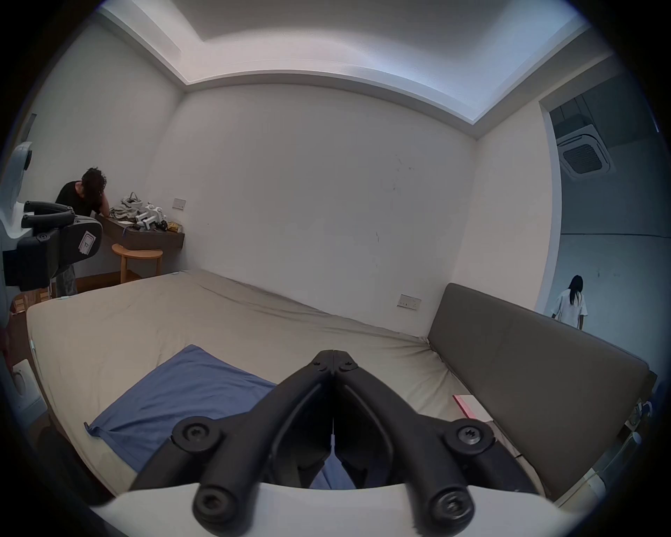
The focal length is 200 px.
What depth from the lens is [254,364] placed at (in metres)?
0.66

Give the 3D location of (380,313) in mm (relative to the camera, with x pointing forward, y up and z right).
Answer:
(1460, -338, 338)

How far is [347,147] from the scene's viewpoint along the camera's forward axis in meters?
1.34

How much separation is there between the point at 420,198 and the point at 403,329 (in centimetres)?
102.0

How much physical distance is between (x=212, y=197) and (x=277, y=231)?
69.2cm

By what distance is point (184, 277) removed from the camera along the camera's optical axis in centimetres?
114.9

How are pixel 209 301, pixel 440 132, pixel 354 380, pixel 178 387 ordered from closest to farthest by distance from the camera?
pixel 354 380 → pixel 178 387 → pixel 209 301 → pixel 440 132

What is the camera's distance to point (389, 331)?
1.42m

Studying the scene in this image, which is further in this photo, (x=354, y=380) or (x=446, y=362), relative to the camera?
(x=446, y=362)

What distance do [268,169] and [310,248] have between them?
0.72 m

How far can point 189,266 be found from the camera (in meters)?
1.48

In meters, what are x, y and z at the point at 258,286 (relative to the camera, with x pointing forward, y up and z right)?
(1.468, -0.137, -0.601)

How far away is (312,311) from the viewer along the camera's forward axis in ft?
4.53

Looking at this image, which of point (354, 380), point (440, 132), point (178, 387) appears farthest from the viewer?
point (440, 132)

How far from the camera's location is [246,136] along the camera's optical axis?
134.6cm

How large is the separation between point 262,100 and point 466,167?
1906mm

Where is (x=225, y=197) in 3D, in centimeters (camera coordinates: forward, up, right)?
(140.6, 59.1, -90.2)

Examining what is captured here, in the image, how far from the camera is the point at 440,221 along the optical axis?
137.5cm

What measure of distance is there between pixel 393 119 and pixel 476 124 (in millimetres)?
744

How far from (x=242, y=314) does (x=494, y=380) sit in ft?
4.40

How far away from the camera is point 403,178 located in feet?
4.44

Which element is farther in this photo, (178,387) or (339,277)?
(339,277)

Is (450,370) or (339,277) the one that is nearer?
(450,370)
